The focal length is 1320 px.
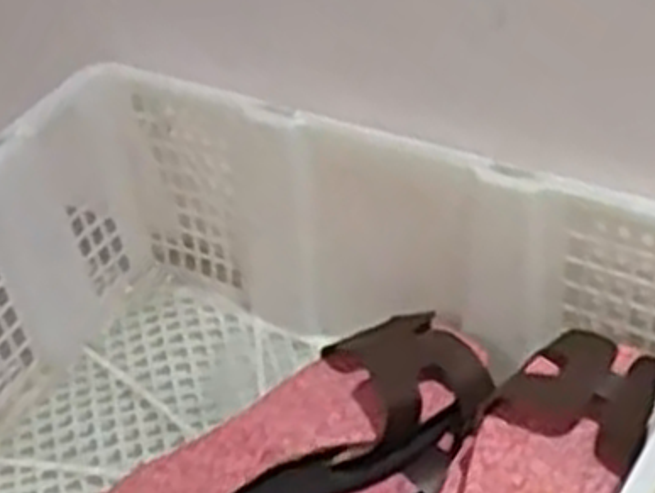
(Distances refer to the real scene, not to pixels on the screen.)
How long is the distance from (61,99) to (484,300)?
1.007 feet

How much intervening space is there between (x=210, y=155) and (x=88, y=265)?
0.120 meters

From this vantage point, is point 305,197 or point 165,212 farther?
point 165,212

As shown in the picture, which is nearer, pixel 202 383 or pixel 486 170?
pixel 486 170

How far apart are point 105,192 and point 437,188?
257 millimetres

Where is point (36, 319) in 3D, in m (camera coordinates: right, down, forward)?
(-0.197, 0.049, 0.885)

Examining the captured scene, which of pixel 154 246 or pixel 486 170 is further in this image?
pixel 154 246

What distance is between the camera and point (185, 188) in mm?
910

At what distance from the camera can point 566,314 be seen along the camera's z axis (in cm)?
78.8

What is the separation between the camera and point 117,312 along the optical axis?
947 mm

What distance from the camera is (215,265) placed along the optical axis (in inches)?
36.83

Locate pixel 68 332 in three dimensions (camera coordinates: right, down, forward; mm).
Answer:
(-180, 60, 911)

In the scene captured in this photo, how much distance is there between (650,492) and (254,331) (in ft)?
1.273

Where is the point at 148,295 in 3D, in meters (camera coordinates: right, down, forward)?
(-0.130, 0.036, 0.954)

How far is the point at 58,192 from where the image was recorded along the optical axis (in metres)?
0.879

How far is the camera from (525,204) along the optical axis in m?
0.759

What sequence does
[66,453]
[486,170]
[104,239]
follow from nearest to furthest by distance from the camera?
[486,170] → [66,453] → [104,239]

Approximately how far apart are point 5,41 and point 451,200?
0.519 meters

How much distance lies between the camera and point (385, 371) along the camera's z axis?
78.7 cm

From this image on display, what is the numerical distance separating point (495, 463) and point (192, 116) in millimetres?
319

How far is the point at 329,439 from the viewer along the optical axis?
2.571 ft

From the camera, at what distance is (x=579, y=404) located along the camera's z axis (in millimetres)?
721

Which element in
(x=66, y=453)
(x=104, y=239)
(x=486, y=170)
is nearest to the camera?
(x=486, y=170)
